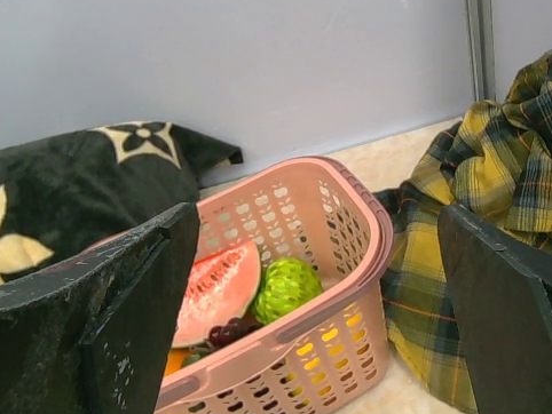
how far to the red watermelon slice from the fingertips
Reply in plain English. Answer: The red watermelon slice sits 34.6 cm from the gripper's fingertips.
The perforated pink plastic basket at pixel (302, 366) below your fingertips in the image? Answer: Yes.
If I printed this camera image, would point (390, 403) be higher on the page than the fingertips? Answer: No.
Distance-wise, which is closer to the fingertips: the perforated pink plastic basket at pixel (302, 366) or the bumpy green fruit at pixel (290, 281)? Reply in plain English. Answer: When the perforated pink plastic basket and the bumpy green fruit at pixel (290, 281) are compared by distance to the fingertips, the closer is the perforated pink plastic basket.
